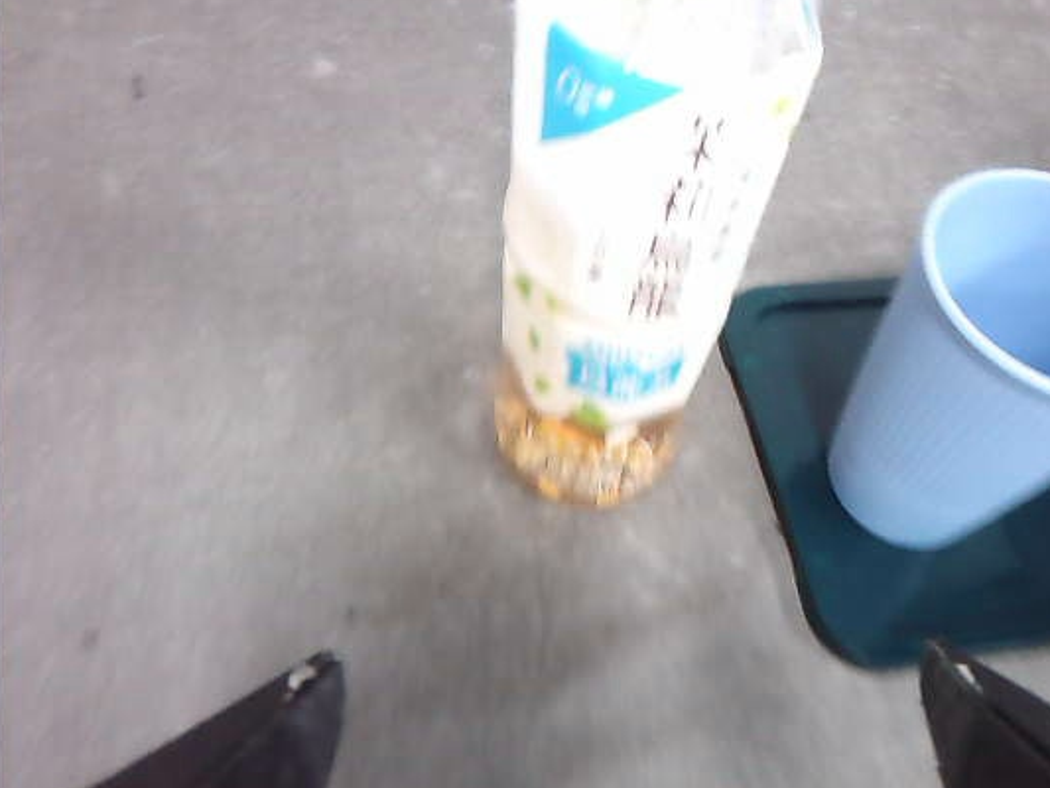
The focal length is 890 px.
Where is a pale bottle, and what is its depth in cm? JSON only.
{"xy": [641, 243], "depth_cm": 20.5}
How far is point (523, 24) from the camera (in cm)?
18.5
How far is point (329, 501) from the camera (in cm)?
30.1
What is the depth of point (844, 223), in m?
0.413
